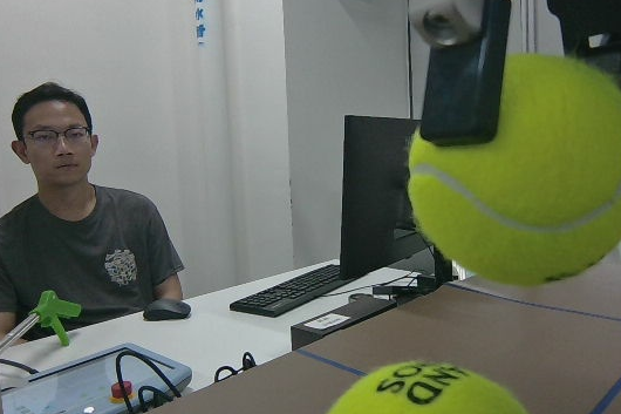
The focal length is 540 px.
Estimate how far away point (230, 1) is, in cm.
255.7
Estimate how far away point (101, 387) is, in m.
0.85
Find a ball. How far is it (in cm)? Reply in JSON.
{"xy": [527, 207], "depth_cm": 15.8}
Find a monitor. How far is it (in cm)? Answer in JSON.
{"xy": [382, 236], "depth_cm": 115.0}
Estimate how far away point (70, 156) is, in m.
1.35
